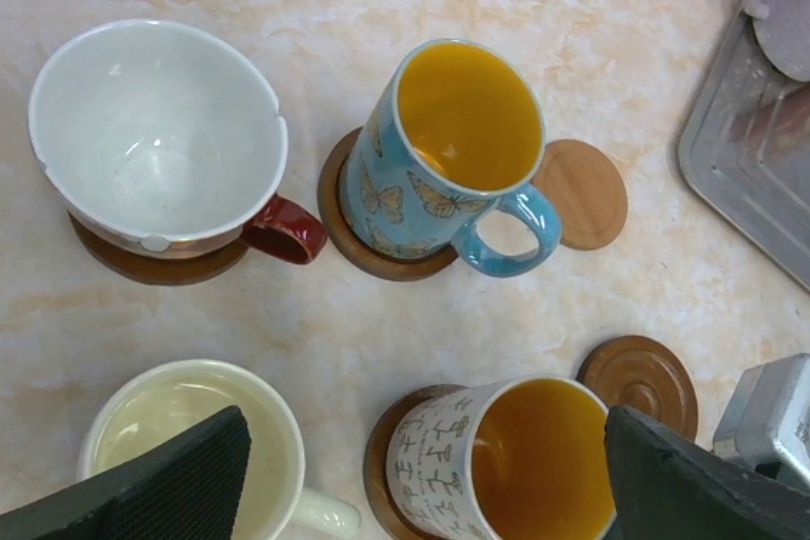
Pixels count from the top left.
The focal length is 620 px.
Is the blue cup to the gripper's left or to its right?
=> right
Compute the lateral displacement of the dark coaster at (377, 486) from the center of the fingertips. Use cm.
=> left: 2.9 cm
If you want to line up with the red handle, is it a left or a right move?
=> left
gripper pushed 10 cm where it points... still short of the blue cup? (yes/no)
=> yes
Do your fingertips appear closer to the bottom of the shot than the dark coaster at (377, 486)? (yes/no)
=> no
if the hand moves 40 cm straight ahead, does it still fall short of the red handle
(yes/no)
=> no
